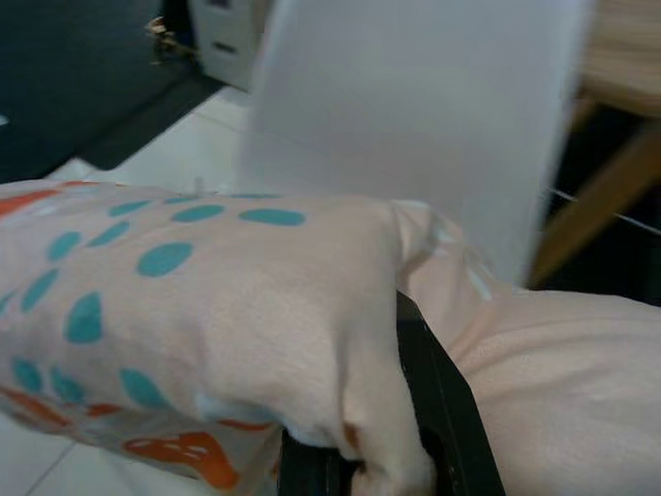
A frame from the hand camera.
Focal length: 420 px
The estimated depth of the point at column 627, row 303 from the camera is 12.0 cm.
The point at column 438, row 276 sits 12.6 cm from the camera.
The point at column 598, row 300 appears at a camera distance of 12.1 cm.
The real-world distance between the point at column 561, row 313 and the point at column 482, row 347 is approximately 2.4 cm.
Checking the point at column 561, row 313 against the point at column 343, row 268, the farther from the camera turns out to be the point at column 561, row 313.
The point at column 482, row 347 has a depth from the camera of 11.1 cm.
